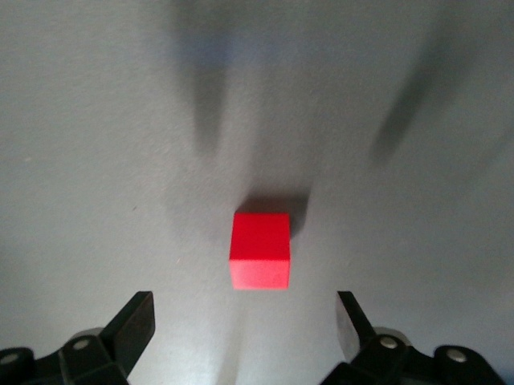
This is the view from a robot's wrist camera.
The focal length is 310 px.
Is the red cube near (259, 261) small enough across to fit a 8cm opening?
Yep
